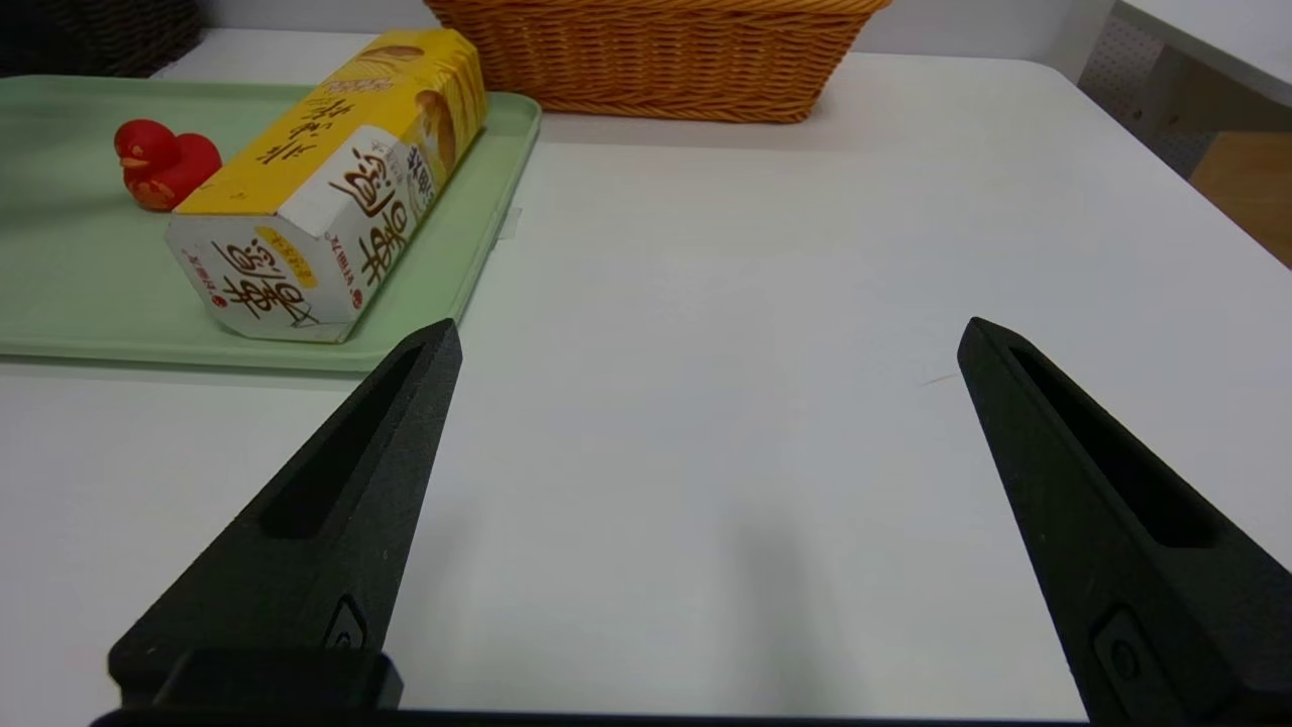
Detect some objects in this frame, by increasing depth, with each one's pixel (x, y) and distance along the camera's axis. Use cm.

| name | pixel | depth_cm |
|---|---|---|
| yellow snack box | [300, 231] | 23.1 |
| green tray | [86, 272] | 30.4 |
| red rubber duck | [162, 168] | 33.4 |
| brown wicker basket | [738, 61] | 40.6 |

